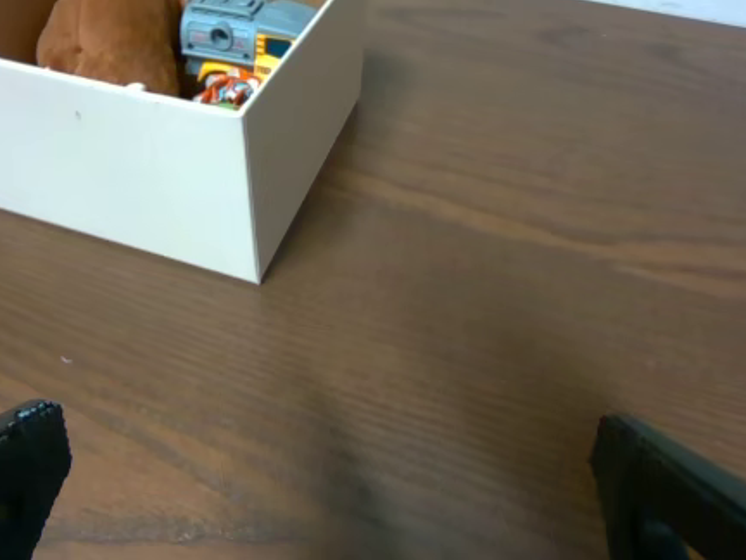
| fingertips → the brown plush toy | 288 millimeters |
